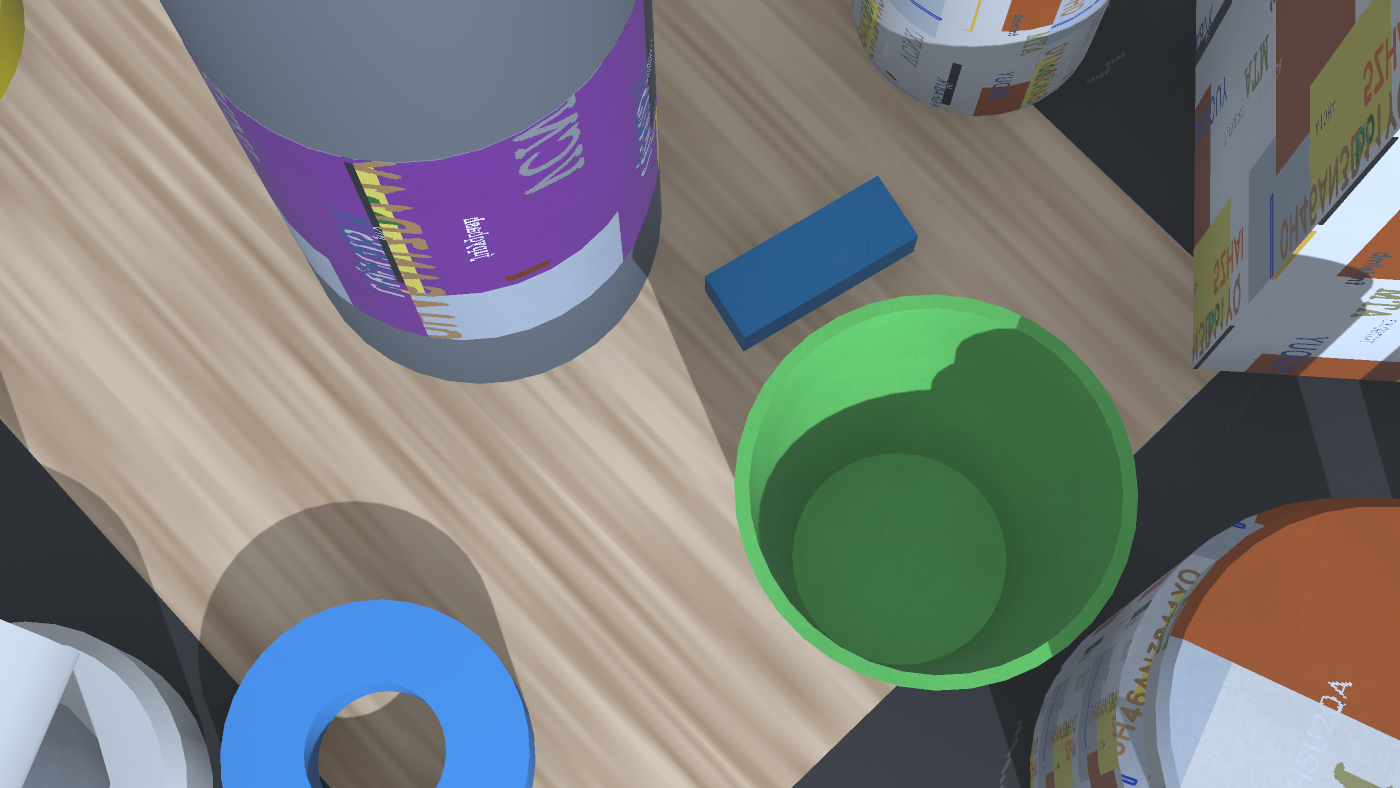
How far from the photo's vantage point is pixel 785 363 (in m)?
0.444

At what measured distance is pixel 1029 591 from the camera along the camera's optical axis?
489mm

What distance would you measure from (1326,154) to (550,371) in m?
0.197

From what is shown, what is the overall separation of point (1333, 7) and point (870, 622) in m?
0.178

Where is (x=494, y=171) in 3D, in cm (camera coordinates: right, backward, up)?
(-3.7, -39.4, 4.0)

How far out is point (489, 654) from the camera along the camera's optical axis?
496 millimetres

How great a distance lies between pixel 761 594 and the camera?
0.519m

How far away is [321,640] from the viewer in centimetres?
49.7

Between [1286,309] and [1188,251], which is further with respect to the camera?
[1188,251]

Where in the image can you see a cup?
[936, 492]

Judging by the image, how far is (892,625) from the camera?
20.20 inches

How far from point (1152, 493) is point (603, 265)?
0.481ft

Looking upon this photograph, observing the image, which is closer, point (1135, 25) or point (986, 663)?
point (986, 663)

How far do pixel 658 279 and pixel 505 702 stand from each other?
4.45 inches

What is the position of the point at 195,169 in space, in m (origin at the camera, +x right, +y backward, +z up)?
(-0.126, -0.545, 0.056)

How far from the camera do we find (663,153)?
546mm

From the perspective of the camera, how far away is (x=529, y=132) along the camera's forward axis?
0.385 meters

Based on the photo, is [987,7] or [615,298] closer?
[987,7]
